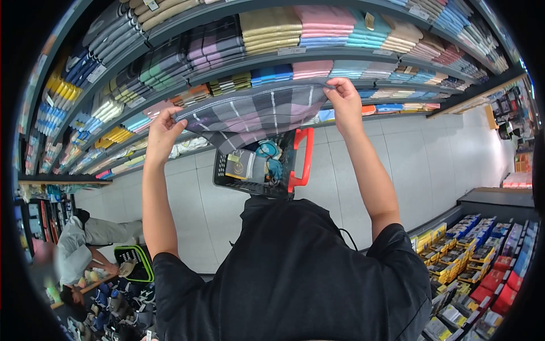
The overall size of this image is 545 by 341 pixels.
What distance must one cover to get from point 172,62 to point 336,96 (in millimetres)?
513

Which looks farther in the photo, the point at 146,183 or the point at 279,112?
the point at 279,112

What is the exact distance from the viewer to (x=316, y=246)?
0.296 meters

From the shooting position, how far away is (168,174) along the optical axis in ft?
5.493

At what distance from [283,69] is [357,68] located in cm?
38.4

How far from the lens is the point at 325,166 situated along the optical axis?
158.0cm

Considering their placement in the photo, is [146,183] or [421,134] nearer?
[146,183]

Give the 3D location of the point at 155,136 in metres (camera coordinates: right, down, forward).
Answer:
(-0.243, -0.075, 0.273)

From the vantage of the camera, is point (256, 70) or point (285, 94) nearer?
point (285, 94)

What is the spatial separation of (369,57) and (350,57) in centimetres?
9.6

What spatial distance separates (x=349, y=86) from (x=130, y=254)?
264.7 cm

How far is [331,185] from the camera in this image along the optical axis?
5.189 feet

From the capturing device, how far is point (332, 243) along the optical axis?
0.300m

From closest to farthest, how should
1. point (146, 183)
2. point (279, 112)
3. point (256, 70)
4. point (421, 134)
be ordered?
point (146, 183) → point (279, 112) → point (256, 70) → point (421, 134)

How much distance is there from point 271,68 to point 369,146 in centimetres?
59.6

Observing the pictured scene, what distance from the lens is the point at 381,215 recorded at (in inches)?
14.27

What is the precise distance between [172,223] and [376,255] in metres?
0.448

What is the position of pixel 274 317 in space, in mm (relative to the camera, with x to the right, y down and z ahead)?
(-6, 176, 162)

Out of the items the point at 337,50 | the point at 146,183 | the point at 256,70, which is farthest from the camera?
the point at 256,70

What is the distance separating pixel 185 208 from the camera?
1647mm

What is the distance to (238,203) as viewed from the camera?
1.549m

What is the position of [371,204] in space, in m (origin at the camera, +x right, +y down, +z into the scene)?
(0.221, 0.071, 0.374)

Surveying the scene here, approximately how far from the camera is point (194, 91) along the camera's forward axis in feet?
2.212
